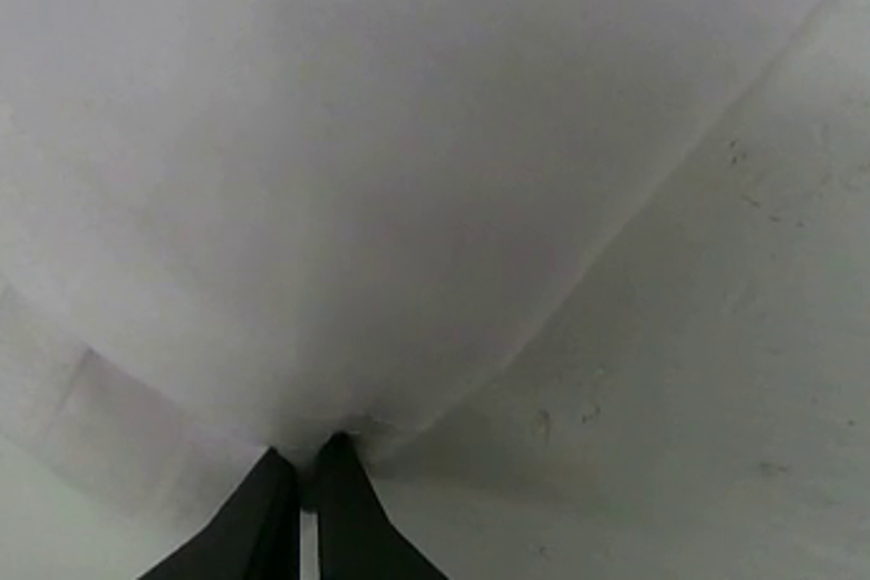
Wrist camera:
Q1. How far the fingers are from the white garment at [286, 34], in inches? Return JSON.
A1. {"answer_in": 2.4}

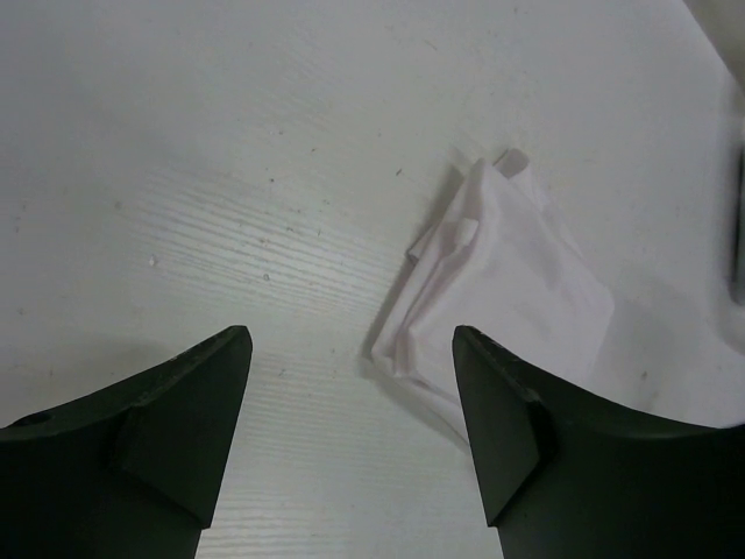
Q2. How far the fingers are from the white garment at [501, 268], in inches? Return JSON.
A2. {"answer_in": 6.3}

